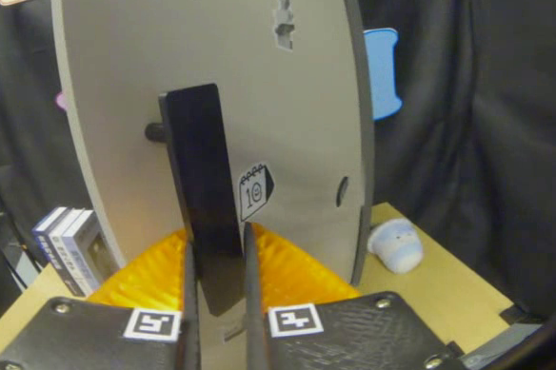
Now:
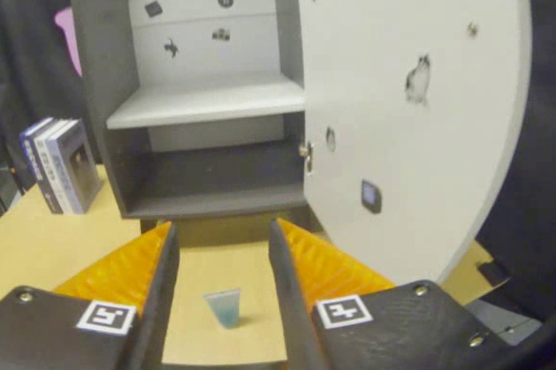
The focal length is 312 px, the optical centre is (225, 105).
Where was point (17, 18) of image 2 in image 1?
[15, 94]
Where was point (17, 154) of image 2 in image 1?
[28, 234]
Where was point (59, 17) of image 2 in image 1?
[60, 98]
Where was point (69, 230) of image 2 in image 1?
hidden
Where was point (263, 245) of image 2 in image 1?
hidden
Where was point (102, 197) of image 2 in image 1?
hidden
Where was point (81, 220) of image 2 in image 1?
hidden
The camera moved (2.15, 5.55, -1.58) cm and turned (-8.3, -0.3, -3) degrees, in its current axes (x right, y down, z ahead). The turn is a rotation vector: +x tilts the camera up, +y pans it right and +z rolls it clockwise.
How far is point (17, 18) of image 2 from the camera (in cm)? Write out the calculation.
Match in image 1: (15, 94)
Lens distortion: too large to triangulate
Estimated depth: about 31.8 cm
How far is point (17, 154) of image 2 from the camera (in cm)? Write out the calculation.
Match in image 1: (28, 234)
Lens distortion: too large to triangulate
Estimated depth: about 37.0 cm
